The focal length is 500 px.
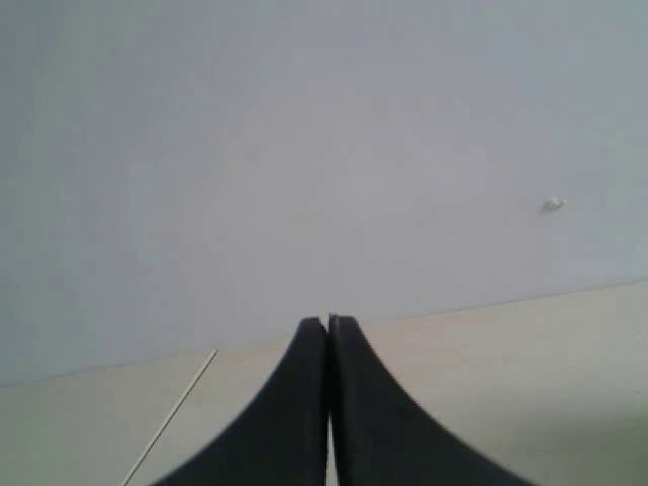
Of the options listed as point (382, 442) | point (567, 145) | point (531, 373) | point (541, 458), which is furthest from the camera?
point (567, 145)

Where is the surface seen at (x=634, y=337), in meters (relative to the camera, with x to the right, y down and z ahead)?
(0.339, 0.127, 0.548)

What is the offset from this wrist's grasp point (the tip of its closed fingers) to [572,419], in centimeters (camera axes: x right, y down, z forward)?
(22.3, 14.7, 33.2)

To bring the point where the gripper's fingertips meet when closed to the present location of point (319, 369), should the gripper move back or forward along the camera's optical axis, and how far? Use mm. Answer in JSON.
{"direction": "back", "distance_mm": 28}

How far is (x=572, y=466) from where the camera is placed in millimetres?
403

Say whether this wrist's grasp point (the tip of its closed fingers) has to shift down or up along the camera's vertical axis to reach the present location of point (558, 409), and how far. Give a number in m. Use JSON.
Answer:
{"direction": "down", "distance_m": 0.144}

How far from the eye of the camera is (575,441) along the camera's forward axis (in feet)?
1.398

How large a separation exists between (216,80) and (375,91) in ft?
0.631

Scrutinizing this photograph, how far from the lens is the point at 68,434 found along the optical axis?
0.648m

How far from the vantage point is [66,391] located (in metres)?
0.779

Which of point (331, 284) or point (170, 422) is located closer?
point (170, 422)

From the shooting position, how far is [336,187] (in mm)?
641

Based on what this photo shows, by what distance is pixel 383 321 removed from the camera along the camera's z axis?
70.9cm

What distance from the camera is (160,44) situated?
59.6cm

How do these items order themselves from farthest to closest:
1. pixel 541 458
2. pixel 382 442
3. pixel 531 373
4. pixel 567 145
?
pixel 567 145
pixel 531 373
pixel 541 458
pixel 382 442

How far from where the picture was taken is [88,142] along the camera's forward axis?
0.655 metres

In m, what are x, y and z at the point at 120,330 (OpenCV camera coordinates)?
(-0.307, 0.168, 0.767)

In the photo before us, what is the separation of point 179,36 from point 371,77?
23.0cm

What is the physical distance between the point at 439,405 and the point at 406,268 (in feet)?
0.658

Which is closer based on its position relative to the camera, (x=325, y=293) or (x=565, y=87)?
(x=565, y=87)

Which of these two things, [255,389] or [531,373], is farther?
[255,389]

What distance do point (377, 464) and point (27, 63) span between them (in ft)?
2.327

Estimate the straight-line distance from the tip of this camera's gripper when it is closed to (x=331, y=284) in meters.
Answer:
0.578

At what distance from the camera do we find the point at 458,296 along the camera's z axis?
680 millimetres

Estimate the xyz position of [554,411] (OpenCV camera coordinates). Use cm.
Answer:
(21.5, 17.7, 46.7)

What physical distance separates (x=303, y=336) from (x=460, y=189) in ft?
1.813
